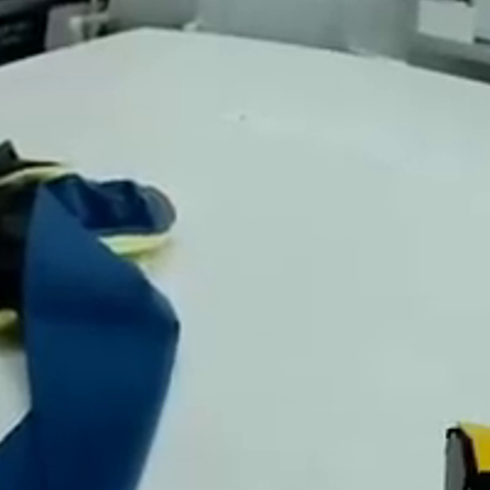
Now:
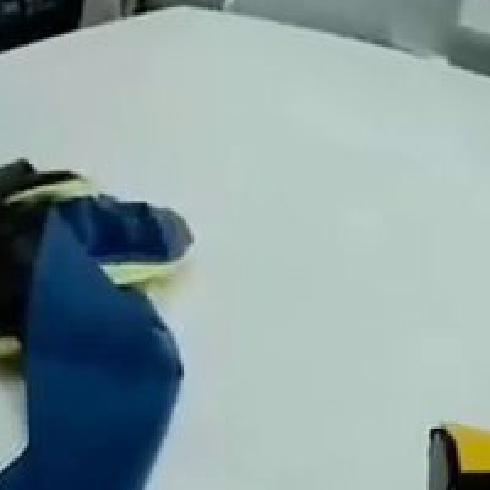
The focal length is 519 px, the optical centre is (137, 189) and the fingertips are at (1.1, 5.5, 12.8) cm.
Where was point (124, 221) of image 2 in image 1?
[110, 198]
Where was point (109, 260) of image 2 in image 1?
[100, 233]
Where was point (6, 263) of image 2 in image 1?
out of view
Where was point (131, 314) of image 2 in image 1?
[126, 279]
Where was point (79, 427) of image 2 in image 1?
[81, 390]
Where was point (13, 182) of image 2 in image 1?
out of view
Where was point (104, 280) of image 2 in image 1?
[97, 249]
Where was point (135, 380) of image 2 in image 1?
[135, 341]
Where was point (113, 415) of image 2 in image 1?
[115, 375]
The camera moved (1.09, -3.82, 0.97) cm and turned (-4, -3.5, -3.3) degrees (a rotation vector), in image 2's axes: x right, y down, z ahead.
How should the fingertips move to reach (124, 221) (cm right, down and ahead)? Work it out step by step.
Same point in image 1: (110, 198)
Lens distortion: small
Without the rotation = (110, 198) rotated by (4, 3.5, 3.3) degrees = (142, 161)
Shift in y = 161 - 221 = -60 px
Pixels from centre = 161 - 189 = -28 px
Depth = (focal length × move down - pixels from centre × move ahead) / shift = (519 × (-3.82) - (-28) × 0.97) / (-60) = (-1982.58 - (-27.16)) / (-60) = -1955.42 / (-60) = 32.6 cm
Right of the camera = (x - centre x) × depth / focal length = (124 - 137) × 32.6 / 519 = -0.8 cm
Down from the camera = (y - centre y) × depth / focal length = (221 - 189) × 32.6 / 519 = 2.0 cm
Offset = (right, down, depth) - fingertips = (-0.8, 2.0, 32.6) - (1.1, 5.5, 12.8) = (-1.9, -3.5, 19.8) cm
If I closed now, would that point be between the fingertips? no
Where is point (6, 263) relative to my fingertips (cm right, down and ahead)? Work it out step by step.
Same point in image 1: out of view, so can't triangulate
Depth by eye ≈ 28.9 cm
Right of the camera ≈ -7.6 cm
Down from the camera ≈ 4.3 cm
Offset = (right, down, depth) - fingertips = (-7.6, 4.3, 28.9) - (1.1, 5.5, 12.8) = (-8.7, -1.2, 16.1) cm
If I closed now, would that point be between the fingertips? no
